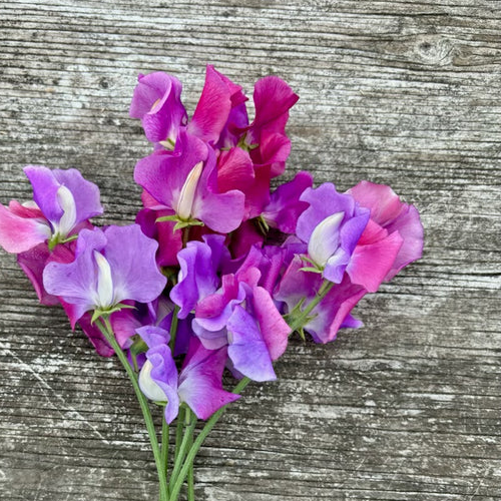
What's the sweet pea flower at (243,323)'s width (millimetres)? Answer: 39 millimetres
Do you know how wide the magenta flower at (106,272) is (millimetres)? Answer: 41 millimetres
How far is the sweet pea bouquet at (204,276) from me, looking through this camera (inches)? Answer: 14.0 inches
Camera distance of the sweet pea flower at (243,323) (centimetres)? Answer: 33.9 centimetres
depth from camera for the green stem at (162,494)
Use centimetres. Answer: 38.4 centimetres
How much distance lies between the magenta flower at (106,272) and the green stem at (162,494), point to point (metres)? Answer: 0.090 metres
